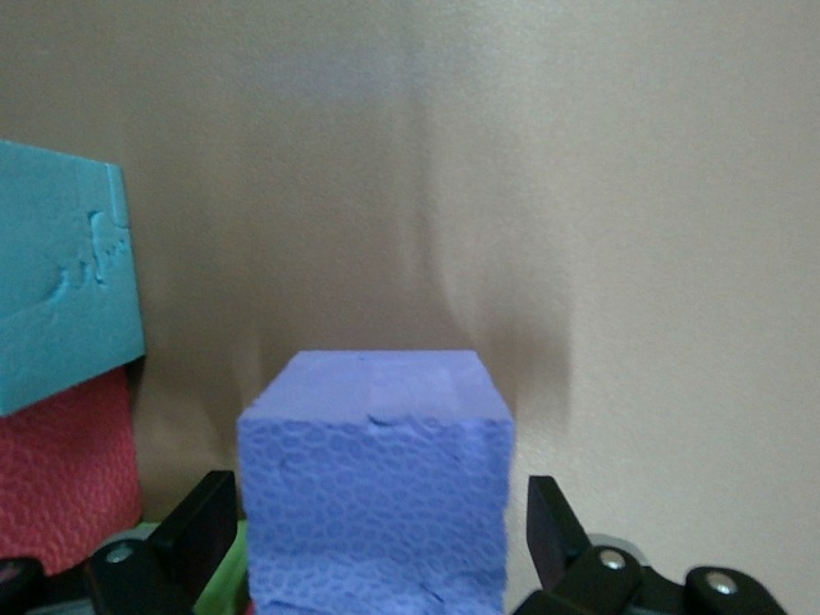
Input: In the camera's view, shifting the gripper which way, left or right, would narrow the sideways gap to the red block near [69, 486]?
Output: left
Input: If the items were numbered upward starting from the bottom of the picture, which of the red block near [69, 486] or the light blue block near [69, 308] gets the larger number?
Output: the light blue block
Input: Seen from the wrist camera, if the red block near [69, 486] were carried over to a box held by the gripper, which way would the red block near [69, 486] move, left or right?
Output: right
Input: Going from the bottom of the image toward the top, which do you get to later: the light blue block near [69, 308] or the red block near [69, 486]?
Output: the light blue block
